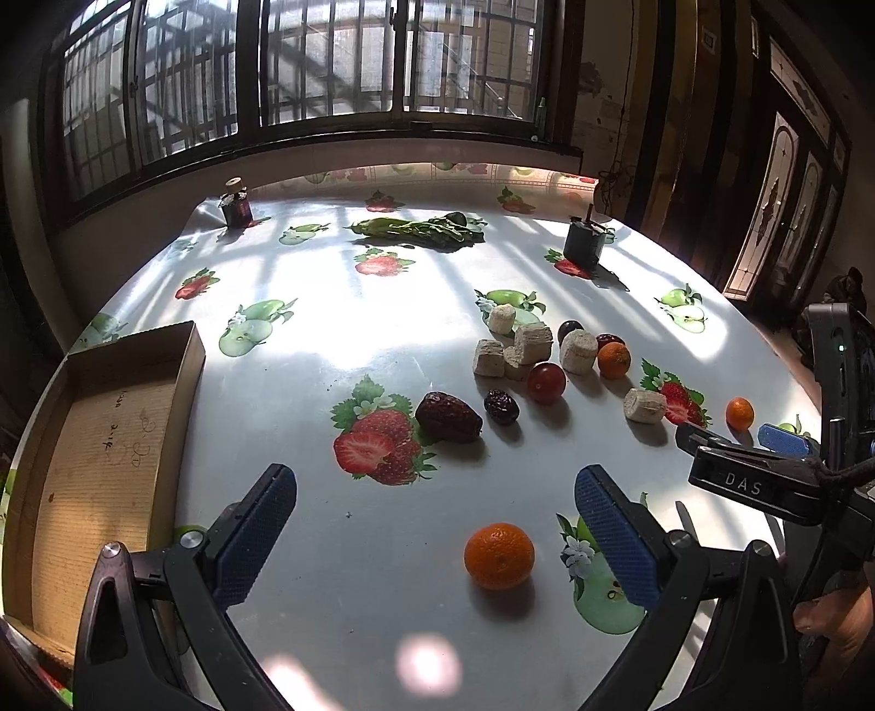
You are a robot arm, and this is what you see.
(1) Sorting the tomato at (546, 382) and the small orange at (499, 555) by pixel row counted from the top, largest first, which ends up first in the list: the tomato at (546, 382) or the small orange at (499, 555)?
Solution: the small orange
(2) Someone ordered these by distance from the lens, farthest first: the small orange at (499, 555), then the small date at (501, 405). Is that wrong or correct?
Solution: wrong
